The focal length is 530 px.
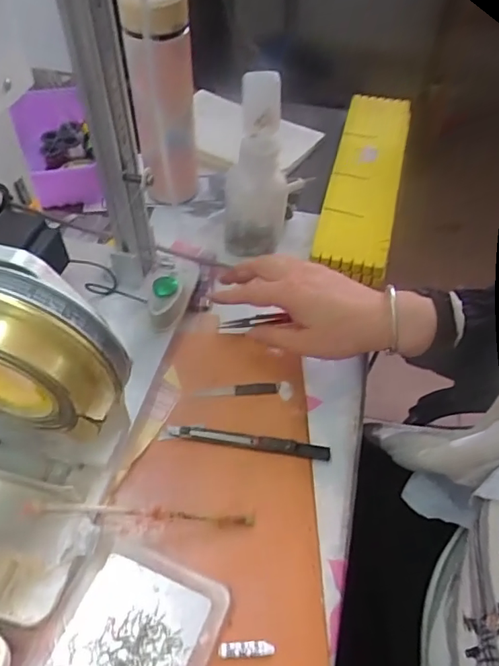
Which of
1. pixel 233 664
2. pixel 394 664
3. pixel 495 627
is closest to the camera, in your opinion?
pixel 495 627

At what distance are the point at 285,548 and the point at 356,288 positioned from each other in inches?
8.56

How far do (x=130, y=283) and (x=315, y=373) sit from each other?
208 millimetres

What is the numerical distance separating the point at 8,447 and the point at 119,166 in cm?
24.4

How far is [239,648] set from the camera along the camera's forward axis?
35.3 cm

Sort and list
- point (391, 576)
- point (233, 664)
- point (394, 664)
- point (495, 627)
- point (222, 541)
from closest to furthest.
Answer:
point (495, 627) < point (233, 664) < point (222, 541) < point (394, 664) < point (391, 576)

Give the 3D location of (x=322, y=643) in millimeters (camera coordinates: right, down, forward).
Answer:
(50, 212, 359)

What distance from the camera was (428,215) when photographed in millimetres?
1532

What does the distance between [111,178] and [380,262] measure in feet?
0.94

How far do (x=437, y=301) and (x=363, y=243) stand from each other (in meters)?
0.15

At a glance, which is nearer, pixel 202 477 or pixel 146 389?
pixel 202 477

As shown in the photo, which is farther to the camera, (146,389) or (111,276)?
(111,276)

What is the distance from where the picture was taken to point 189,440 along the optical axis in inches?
17.68

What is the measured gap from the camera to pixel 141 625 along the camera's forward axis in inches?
14.17

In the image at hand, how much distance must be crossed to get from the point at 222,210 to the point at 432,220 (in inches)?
42.90

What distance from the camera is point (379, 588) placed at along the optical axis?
0.49 meters

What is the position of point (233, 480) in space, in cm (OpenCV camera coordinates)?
(-1.3, 12.0, 42.8)

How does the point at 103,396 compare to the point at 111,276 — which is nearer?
the point at 103,396

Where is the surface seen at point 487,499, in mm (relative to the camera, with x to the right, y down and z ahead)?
(145, 101, 321)

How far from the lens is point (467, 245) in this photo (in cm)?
159.1

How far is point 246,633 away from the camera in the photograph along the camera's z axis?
0.36 meters

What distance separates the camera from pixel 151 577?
1.244 ft

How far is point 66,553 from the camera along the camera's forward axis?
370 mm
